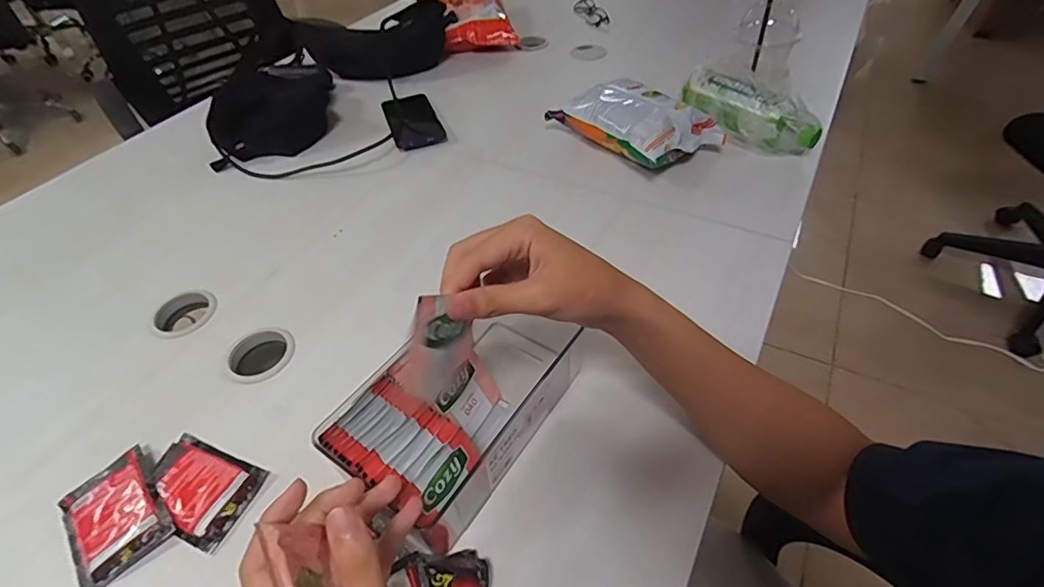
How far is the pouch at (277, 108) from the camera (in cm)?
81.9
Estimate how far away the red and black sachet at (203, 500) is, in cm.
41.8
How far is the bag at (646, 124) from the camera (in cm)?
70.2
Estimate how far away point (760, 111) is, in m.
0.666
